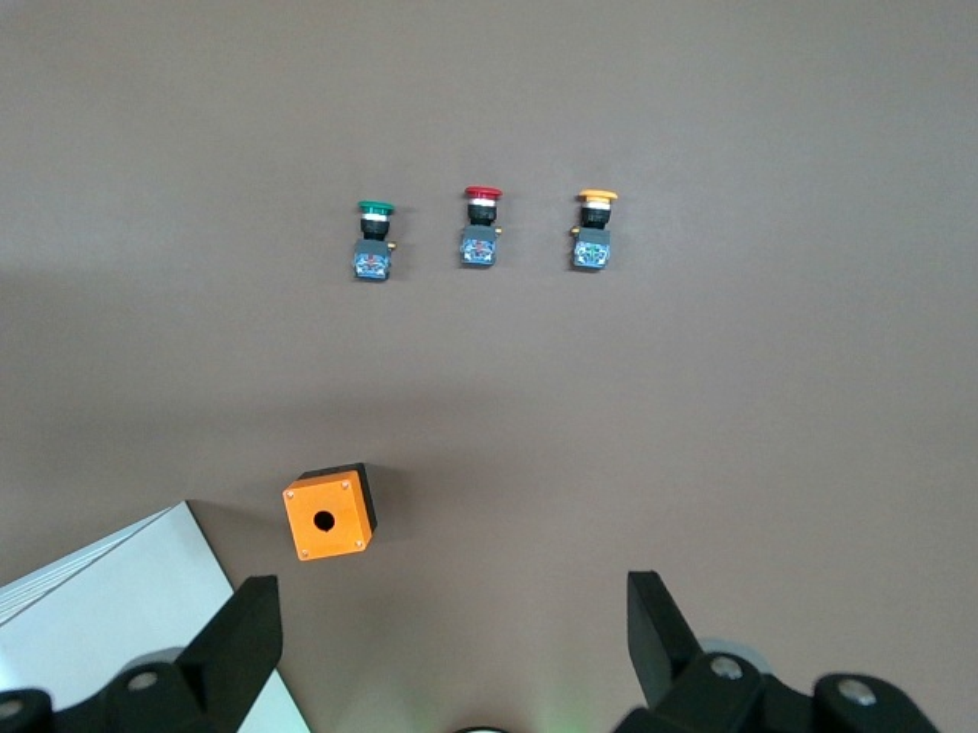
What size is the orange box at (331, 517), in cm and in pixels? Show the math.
Physical span ≈ 8.9 cm
Endpoints: (322, 471), (338, 554)
Apparent span = √((338 − 322)² + (554 − 471)²) = 85 px
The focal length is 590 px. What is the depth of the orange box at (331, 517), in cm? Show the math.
Depth = focal length × physical span ÷ apparent span = 590 × 8.9 ÷ 85 = 61.8 cm
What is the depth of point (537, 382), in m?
0.647
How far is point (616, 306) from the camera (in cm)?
63.5
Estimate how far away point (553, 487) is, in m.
0.663
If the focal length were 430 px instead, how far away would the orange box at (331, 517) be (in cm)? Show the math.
Depth = focal length × physical span ÷ apparent span = 430 × 8.9 ÷ 85 = 45.0 cm
